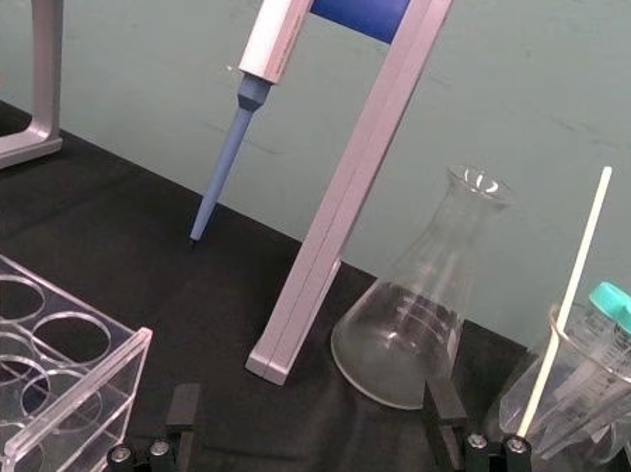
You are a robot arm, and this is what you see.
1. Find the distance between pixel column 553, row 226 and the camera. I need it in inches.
That's 28.2 in.
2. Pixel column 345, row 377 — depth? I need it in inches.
It's 14.6 in away.
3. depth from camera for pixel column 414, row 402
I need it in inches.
14.1 in.
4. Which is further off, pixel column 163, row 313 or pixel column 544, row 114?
Pixel column 544, row 114 is further.
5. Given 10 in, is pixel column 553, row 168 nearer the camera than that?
No.
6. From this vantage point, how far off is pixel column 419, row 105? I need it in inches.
Roughly 27.6 in.
